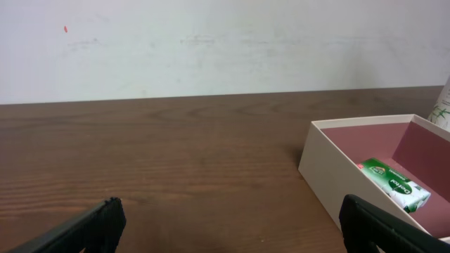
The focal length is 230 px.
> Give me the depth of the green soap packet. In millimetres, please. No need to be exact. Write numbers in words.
Two hundred eighty-seven millimetres
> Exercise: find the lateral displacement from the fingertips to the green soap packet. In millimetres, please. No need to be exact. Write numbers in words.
Two hundred twenty-nine millimetres right
